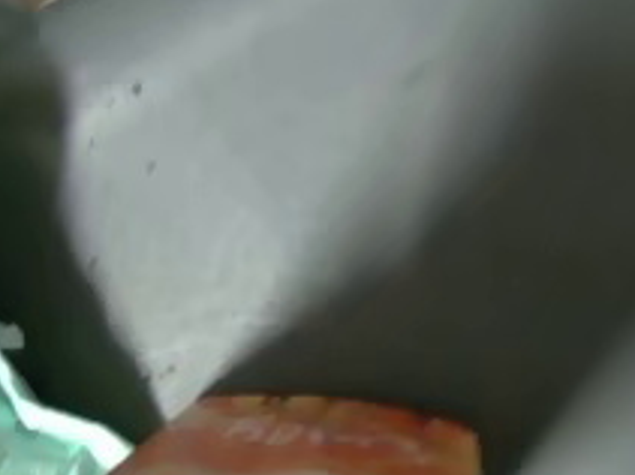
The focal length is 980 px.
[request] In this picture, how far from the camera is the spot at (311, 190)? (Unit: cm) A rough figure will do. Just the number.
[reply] 18
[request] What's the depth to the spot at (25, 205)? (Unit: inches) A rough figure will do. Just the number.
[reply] 7
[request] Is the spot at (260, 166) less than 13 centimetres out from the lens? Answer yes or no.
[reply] no
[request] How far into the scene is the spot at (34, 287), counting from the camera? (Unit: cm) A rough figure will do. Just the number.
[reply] 18
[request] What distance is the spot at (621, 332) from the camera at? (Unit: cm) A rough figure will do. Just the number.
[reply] 17
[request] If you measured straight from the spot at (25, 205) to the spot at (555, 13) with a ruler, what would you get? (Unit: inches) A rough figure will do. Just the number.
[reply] 4
